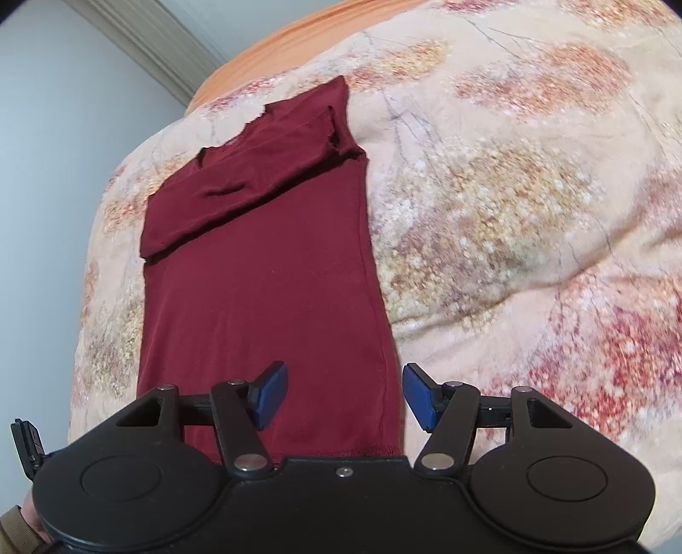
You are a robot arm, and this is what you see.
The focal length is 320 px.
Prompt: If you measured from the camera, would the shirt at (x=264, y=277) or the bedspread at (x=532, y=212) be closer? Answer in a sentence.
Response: Measured from the camera, the closer of the shirt at (x=264, y=277) and the bedspread at (x=532, y=212) is the bedspread.

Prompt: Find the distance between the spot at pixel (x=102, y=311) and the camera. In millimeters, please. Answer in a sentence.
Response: The distance from the camera to the spot at pixel (x=102, y=311) is 522 mm.

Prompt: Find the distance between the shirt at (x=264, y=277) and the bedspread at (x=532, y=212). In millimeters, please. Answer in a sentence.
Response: The bedspread at (x=532, y=212) lies at a distance from the shirt at (x=264, y=277) of about 291 mm.

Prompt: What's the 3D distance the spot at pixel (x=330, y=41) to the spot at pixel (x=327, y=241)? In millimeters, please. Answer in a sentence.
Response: The distance separating the spot at pixel (x=330, y=41) and the spot at pixel (x=327, y=241) is roughly 853 mm.

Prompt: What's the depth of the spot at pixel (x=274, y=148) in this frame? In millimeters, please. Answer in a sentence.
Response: Measured from the camera, the spot at pixel (x=274, y=148) is 426 mm away.

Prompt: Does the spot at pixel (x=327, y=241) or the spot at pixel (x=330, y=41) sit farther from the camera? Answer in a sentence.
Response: Ranking the spot at pixel (x=327, y=241) and the spot at pixel (x=330, y=41) by depth, the farther comes out as the spot at pixel (x=330, y=41).

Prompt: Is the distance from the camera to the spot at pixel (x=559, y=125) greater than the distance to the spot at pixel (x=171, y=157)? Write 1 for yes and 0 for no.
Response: 0

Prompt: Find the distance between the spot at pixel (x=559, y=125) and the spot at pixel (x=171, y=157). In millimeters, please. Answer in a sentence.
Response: The straight-line distance between the spot at pixel (x=559, y=125) and the spot at pixel (x=171, y=157) is 702 mm.

